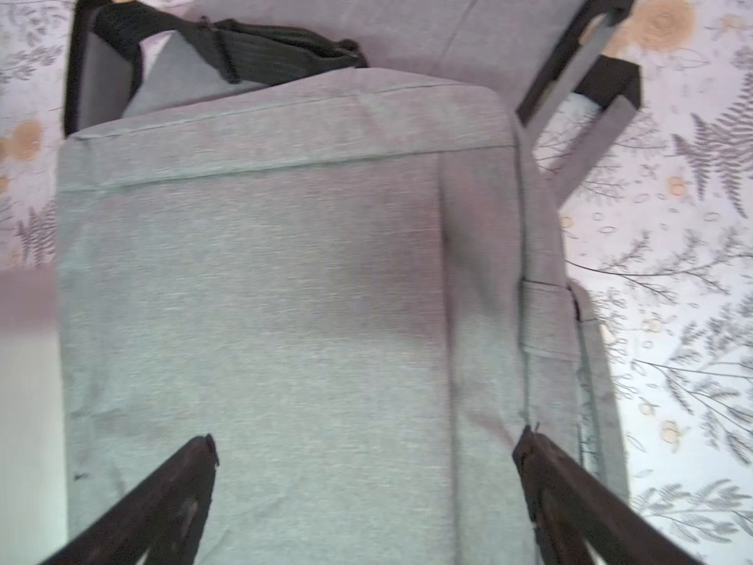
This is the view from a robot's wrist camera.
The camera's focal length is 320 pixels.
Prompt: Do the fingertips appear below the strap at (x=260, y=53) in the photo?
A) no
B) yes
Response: B)

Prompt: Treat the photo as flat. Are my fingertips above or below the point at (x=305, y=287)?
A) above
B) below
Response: B)

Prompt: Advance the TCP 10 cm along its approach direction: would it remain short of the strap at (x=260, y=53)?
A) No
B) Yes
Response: B)

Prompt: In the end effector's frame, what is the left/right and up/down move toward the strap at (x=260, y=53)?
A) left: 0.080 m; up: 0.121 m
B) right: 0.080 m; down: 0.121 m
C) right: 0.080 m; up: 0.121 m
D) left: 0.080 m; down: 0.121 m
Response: A)

